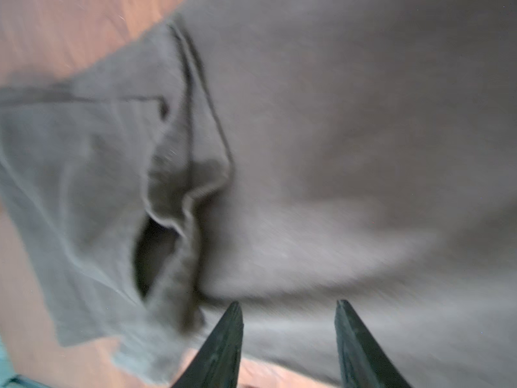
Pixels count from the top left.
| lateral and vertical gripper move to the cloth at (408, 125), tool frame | right: 6 cm / up: 6 cm |
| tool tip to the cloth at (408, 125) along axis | 5 cm |
